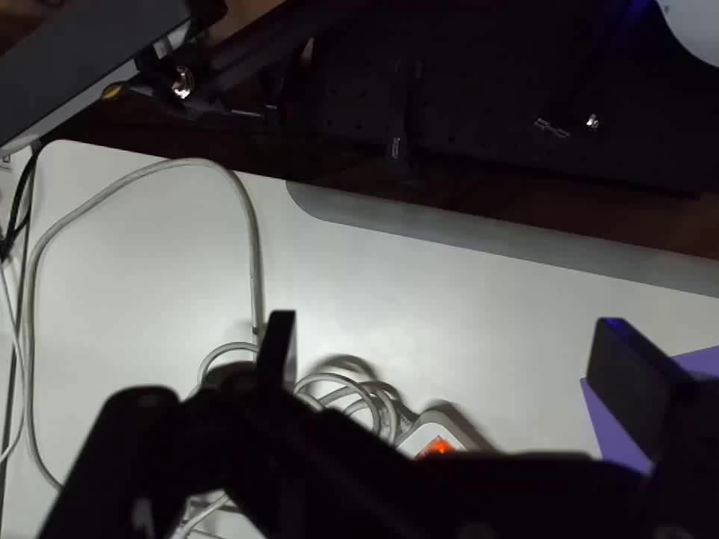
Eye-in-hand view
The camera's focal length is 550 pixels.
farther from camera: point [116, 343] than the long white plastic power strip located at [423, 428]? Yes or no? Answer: Yes.
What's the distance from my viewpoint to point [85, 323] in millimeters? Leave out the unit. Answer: 660
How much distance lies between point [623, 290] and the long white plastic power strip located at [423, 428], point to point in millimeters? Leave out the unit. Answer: 241
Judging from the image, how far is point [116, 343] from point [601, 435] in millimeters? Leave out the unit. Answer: 553
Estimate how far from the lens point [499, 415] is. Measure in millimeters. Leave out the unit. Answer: 585
